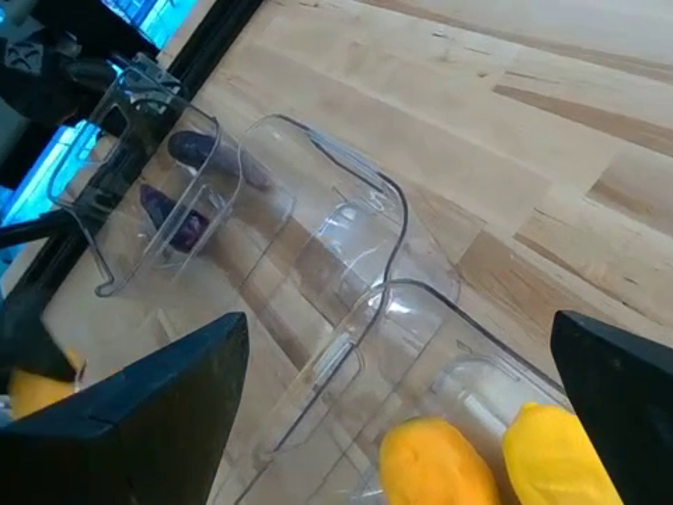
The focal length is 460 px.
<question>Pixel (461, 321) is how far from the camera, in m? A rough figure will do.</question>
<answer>Close to 0.30 meters.</answer>
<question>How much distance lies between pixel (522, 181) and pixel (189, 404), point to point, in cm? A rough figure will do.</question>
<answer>Approximately 29 centimeters.</answer>
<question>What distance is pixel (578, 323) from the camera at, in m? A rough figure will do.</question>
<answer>The camera is 0.09 meters from pixel (578, 323).</answer>
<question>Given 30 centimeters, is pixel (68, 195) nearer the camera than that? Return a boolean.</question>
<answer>False</answer>
